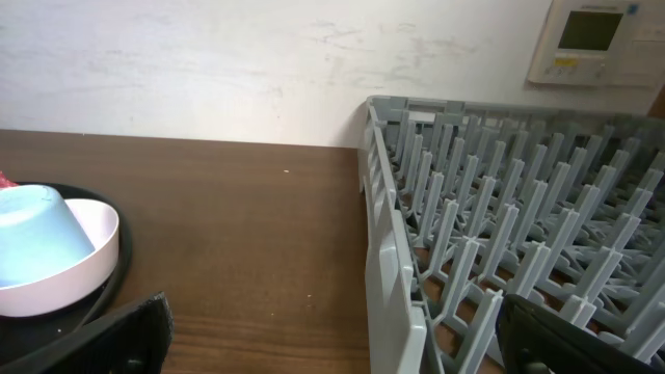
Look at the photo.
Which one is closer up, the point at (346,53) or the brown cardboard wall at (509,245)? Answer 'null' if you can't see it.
null
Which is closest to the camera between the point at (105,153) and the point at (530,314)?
point at (530,314)
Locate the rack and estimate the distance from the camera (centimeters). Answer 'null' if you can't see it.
(488,259), 32 cm
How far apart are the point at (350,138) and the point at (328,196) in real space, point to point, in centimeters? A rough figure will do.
18
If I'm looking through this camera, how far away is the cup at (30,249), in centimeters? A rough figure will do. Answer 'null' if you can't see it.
26
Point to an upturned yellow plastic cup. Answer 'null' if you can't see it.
null
